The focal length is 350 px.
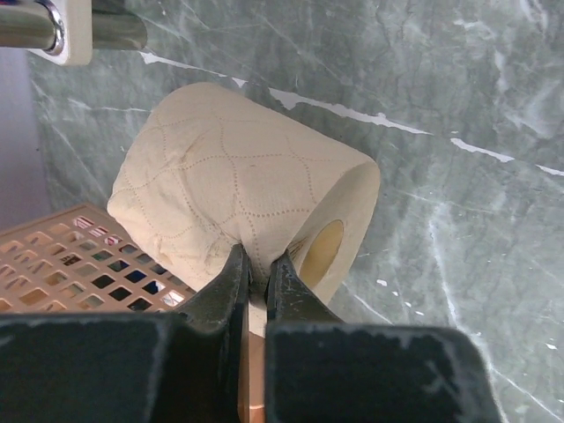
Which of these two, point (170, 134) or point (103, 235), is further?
point (103, 235)

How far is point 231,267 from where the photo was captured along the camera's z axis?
0.115 m

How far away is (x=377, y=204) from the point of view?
21.3 centimetres

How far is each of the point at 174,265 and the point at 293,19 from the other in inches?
6.03

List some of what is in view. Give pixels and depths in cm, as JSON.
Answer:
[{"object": "tan roll", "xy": [238, 185], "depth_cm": 13.4}]

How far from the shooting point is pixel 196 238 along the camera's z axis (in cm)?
14.5

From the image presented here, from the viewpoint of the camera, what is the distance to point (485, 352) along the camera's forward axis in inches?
8.39

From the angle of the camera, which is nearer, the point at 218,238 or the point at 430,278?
the point at 218,238

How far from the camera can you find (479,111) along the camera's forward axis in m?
0.171

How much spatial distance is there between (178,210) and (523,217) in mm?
173

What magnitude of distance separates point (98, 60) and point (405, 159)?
0.855ft

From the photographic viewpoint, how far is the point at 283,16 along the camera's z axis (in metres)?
0.201

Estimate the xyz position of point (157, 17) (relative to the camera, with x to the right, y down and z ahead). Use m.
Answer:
(-0.088, -0.140, 0.243)

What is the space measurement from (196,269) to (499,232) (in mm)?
160

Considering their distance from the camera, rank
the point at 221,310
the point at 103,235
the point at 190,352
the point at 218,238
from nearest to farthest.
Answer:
1. the point at 190,352
2. the point at 221,310
3. the point at 218,238
4. the point at 103,235

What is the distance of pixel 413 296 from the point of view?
8.79 inches

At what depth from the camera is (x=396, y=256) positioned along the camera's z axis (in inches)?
8.64

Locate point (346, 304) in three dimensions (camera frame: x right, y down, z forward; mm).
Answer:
(48, 66, 251)
